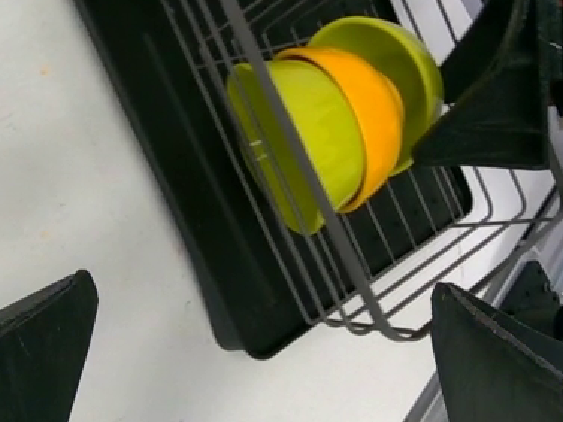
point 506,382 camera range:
9.7 cm.
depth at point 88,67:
40.7 cm.
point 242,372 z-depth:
43.1 cm.
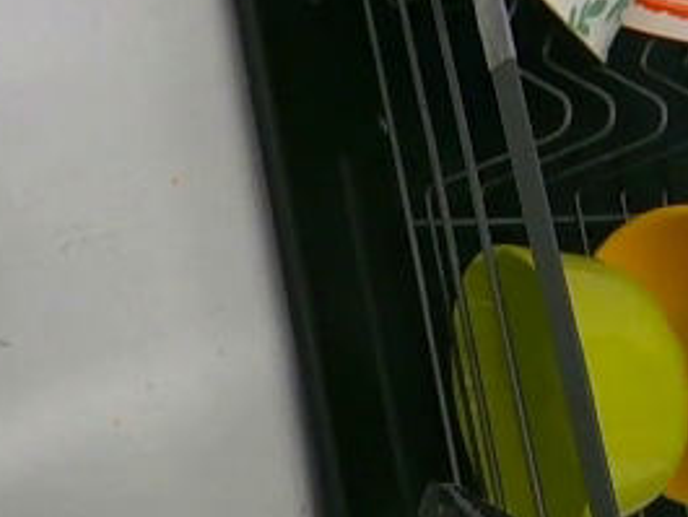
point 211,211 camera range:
44.5 cm.
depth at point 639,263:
39.4 cm.
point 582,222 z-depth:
49.4 cm.
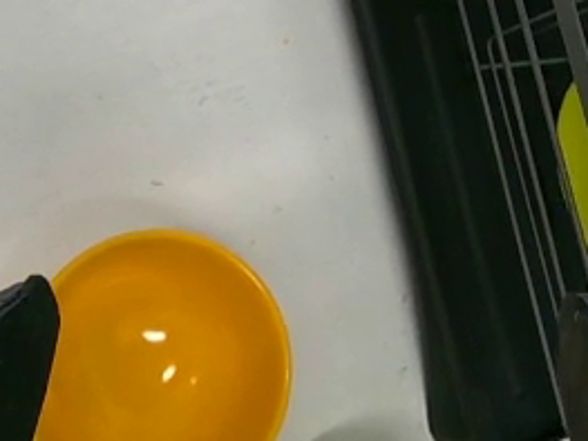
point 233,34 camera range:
44.8 cm.
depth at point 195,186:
42.5 cm.
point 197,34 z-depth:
43.8 cm.
